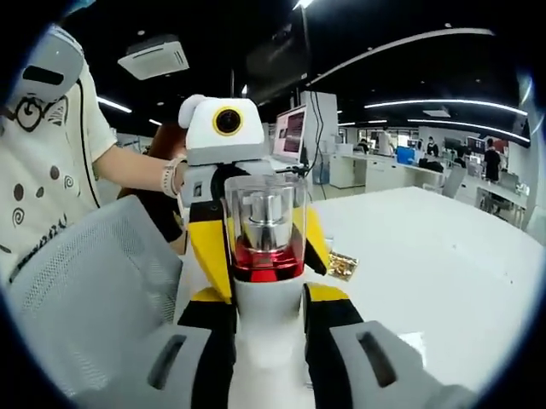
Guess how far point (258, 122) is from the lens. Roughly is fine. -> 16cm
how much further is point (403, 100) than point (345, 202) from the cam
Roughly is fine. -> 259cm
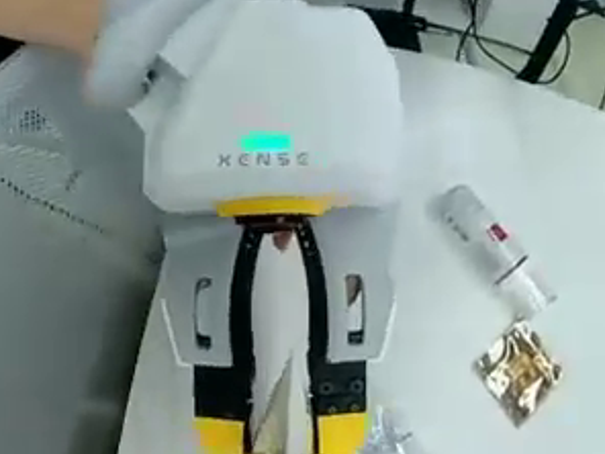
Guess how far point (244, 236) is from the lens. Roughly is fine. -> 15cm
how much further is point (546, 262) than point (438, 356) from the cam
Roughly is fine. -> 5cm
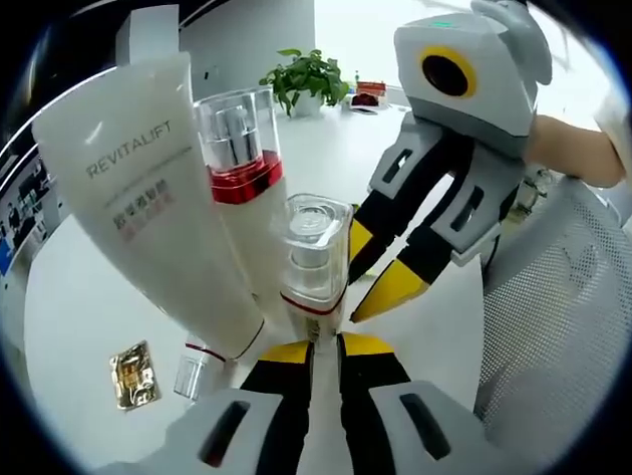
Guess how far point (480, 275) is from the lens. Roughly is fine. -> 19cm
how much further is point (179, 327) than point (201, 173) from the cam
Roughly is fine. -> 9cm
